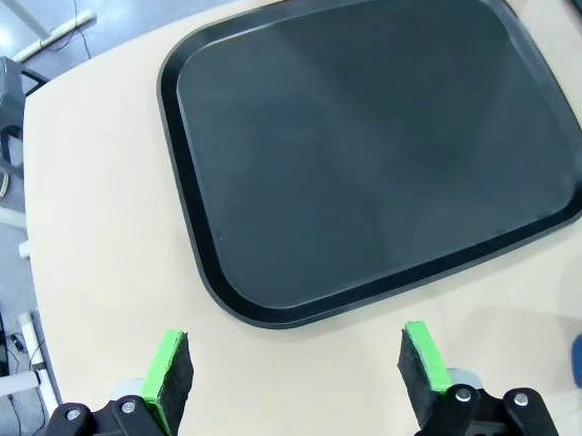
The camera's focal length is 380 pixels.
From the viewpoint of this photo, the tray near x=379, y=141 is 11.1 inches away.
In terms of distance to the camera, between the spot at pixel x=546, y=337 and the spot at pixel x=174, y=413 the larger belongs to the spot at pixel x=546, y=337.
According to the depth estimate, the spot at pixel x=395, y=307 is 10.3 inches from the camera.
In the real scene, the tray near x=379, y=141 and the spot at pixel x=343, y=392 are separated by 7.5 inches, point to point.
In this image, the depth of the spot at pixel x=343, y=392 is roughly 9.9 inches.
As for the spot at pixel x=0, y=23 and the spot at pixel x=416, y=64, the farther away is the spot at pixel x=0, y=23.
